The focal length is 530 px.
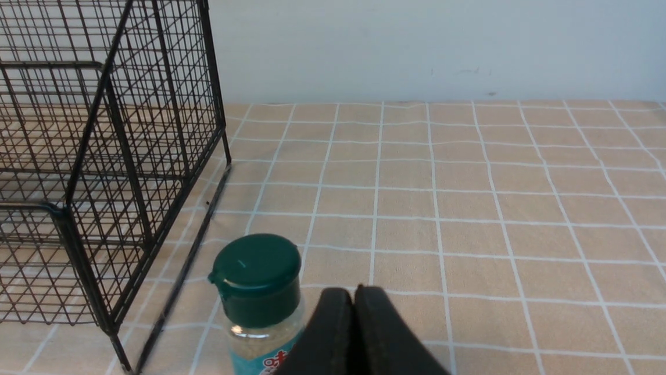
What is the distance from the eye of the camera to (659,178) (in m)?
0.46

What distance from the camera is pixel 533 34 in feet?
1.79

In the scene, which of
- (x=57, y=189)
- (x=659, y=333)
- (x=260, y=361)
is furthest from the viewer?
(x=57, y=189)

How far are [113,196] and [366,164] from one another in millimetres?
221

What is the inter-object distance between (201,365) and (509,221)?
0.825 feet

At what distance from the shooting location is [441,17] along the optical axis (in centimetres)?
54.0

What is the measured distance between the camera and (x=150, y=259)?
31.9 centimetres

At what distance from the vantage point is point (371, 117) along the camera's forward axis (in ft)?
1.85

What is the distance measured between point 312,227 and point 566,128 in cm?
30.0

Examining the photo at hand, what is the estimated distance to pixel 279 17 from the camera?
54.8 centimetres

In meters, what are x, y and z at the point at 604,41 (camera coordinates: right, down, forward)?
(0.280, -0.151, 0.546)

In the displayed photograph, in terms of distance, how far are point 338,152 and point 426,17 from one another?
0.17m

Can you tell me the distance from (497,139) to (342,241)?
221mm

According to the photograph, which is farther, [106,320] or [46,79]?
[46,79]

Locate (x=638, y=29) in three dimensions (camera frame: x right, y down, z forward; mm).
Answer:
(311, -160, 537)

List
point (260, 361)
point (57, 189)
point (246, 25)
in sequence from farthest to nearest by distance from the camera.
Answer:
point (246, 25), point (57, 189), point (260, 361)

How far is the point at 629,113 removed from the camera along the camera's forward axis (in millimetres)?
567

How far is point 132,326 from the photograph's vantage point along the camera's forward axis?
32.9cm

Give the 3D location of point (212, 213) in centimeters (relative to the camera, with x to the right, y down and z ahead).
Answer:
(-9.7, 2.1, 42.6)

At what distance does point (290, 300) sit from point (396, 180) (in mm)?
255

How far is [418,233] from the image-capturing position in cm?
40.3

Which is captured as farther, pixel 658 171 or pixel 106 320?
pixel 658 171

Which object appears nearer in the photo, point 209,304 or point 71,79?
point 209,304
